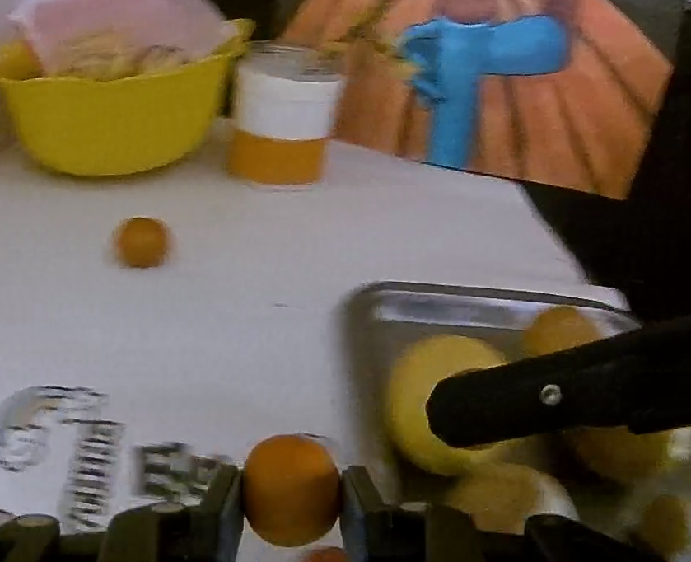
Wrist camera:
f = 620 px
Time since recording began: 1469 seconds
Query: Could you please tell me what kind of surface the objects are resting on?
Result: They are resting on a white tabletop with some dark printed markings on it.
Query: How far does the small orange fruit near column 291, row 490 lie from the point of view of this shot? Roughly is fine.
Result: Somewhere near 136 mm.
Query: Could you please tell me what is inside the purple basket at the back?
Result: The basket at the back is actually yellow rather than purple, and it holds some pale items and a pinkish cloth-like covering.
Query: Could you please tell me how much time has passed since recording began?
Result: 1469 seconds
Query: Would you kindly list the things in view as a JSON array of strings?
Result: ["yellow basket", "pink cloth-like covering", "white and orange container", "small orange round objects", "metal tray", "yellow and brownish round objects", "colourful picture", "black gripper", "white tabletop"]
